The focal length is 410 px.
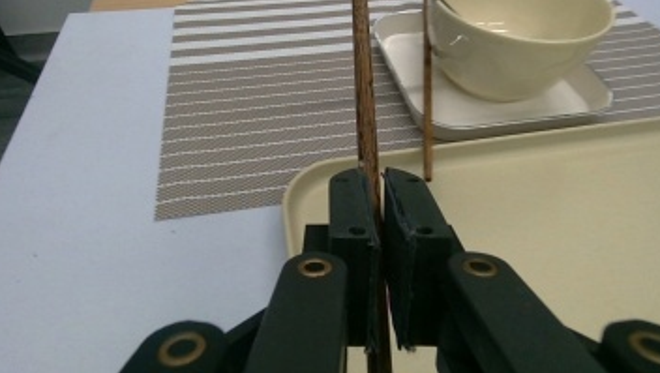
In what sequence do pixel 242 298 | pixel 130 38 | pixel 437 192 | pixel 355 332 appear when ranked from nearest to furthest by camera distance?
pixel 355 332
pixel 242 298
pixel 437 192
pixel 130 38

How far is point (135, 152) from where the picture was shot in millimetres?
258

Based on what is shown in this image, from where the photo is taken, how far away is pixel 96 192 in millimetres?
237

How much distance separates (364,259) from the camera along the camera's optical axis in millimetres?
77

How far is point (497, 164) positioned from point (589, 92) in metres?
0.110

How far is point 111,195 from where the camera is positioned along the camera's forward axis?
9.27 inches

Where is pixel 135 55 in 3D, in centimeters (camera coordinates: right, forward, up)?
(-15.8, 32.7, 10.7)

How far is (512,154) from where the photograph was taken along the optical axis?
26.0 centimetres

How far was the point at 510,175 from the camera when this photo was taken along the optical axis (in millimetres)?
250

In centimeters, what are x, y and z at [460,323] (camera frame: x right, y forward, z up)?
(2.1, 6.5, -2.2)

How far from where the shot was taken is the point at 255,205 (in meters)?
0.234

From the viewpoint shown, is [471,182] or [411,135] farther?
[411,135]

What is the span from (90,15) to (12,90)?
121.6 cm

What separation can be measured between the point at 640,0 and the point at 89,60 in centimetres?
53.4

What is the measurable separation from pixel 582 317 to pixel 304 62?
25.4 cm

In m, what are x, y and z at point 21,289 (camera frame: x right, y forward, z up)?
(-0.151, 0.198, -0.050)

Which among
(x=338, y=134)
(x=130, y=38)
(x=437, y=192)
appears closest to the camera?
(x=437, y=192)

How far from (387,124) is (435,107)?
3.9cm

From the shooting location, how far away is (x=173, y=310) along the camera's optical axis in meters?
0.193

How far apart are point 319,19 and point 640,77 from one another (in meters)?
0.276

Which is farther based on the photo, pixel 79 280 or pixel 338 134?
pixel 338 134

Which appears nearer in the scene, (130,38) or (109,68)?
(109,68)

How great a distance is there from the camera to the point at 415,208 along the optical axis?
0.275ft
